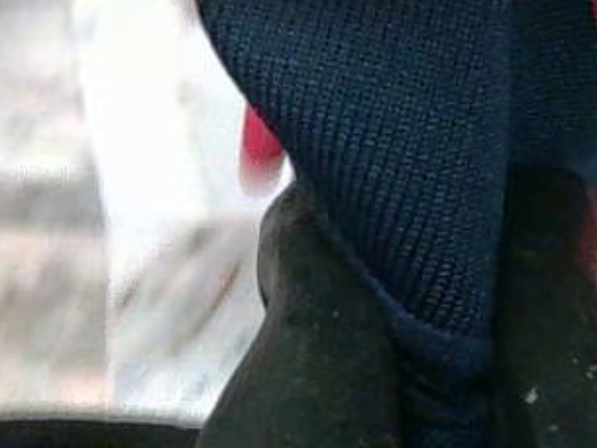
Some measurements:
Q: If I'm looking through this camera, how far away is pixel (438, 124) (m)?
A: Approx. 0.066 meters.
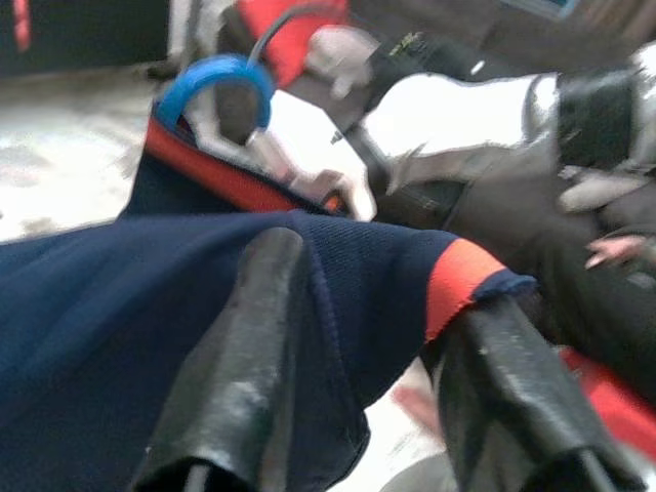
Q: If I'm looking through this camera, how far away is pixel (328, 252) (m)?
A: Approx. 0.103 meters.
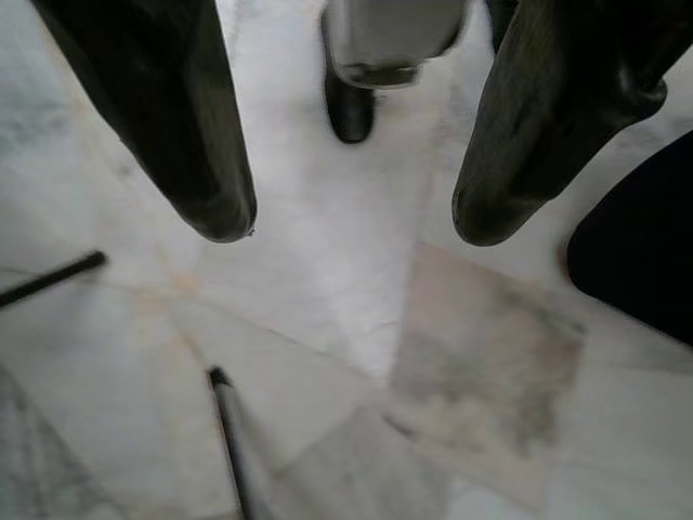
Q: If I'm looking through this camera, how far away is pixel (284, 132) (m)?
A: Approx. 0.580 meters.
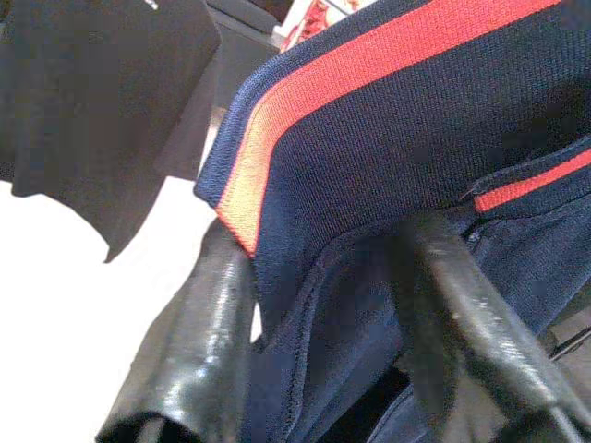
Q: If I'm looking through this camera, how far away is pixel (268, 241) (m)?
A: Approx. 0.083 meters.
